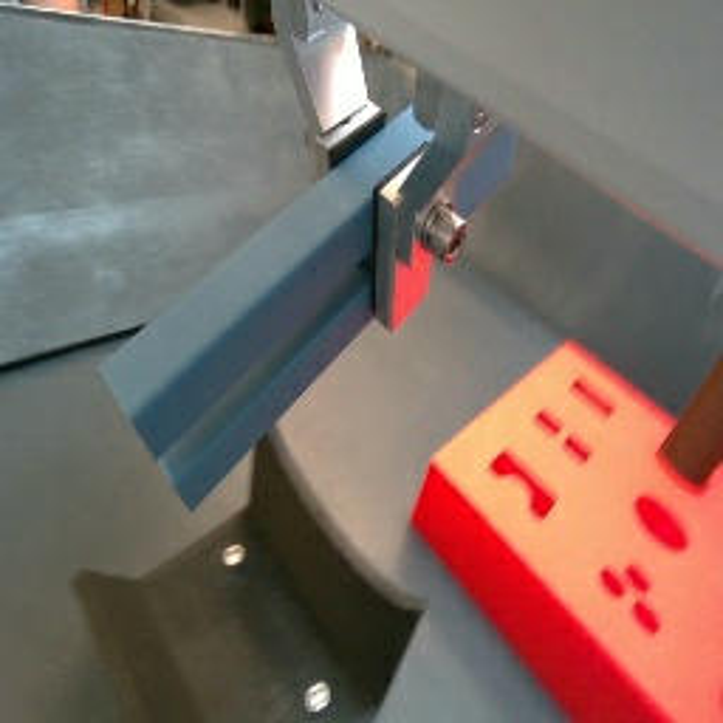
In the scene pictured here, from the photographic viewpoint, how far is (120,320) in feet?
1.182

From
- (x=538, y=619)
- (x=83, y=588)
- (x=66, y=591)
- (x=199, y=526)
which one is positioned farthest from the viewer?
(x=199, y=526)

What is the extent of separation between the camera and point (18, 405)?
299 mm

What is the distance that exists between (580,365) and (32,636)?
17.07 inches

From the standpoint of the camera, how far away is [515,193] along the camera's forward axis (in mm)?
562

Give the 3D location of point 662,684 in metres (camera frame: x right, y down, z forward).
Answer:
(0.158, 0.124, 0.224)

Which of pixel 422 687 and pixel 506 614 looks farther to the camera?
pixel 506 614

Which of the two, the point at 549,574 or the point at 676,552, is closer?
the point at 549,574

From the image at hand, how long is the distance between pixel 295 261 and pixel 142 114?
37.1 centimetres

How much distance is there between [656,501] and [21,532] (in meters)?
0.413

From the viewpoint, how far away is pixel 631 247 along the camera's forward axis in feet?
1.598

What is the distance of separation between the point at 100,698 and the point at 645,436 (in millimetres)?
404

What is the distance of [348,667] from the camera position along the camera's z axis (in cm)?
23.6

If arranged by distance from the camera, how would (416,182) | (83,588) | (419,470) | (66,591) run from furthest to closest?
(419,470)
(66,591)
(83,588)
(416,182)

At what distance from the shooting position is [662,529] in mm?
314

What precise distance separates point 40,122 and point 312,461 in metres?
0.292

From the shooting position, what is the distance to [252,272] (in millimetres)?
104

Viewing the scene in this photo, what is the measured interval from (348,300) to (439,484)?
7.30 inches

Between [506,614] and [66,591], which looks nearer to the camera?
[66,591]

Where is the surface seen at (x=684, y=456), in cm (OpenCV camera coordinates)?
(25.3, 5.4, 33.3)

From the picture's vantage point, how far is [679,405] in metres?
0.468

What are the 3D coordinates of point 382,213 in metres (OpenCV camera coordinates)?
(0.008, -0.029, 0.116)

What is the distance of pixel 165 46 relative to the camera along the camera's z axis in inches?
16.50
